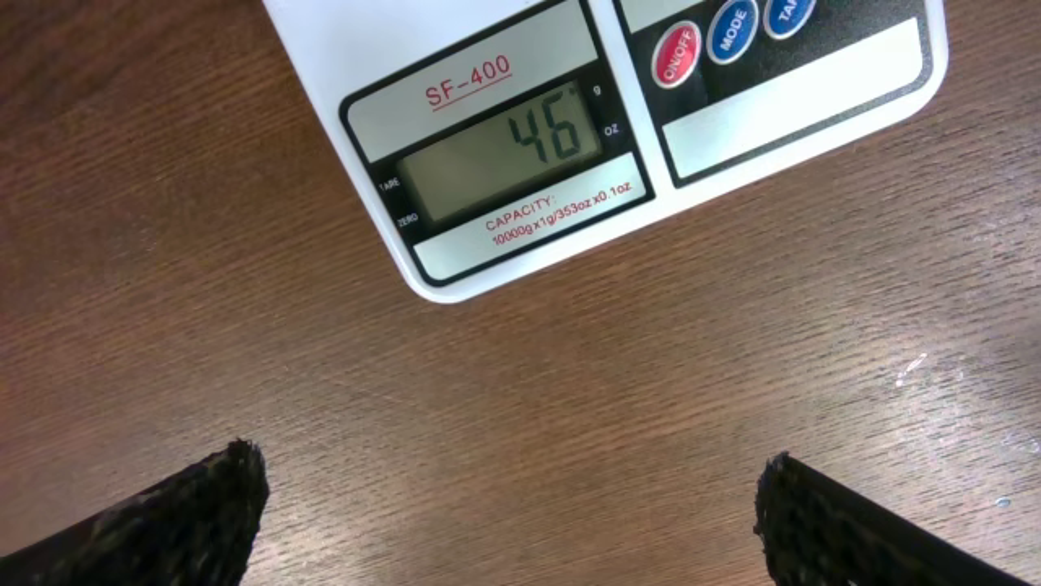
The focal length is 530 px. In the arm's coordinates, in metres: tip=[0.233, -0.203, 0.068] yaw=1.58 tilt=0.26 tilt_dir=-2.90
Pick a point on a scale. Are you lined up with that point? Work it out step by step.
Scale: at (487, 259)
Going straight down, the gripper lands at: (533, 351)
Error right in the image ≈ -0.013 m
Error up in the image ≈ 0.032 m
Image right, in the arm's axes = (cos(yaw), sin(yaw)) = (cos(1.58), sin(1.58)) = (-0.009, 1.000)
Image up, in the arm's axes = (-sin(yaw), cos(yaw)) = (-1.000, -0.009)
Move = error right × image right + error up × image up = -0.013 × (-0.009, 1.000) + 0.032 × (-1.000, -0.009) = (-0.032, -0.013) m
New position = tip + move = (0.233, -0.203) + (-0.032, -0.013) = (0.201, -0.216) m
Length of the move = √((-0.032)² + (-0.013)²) = 0.035 m
Lined up (within 0.02 m)? 0.035 ≥ 0.02, so no
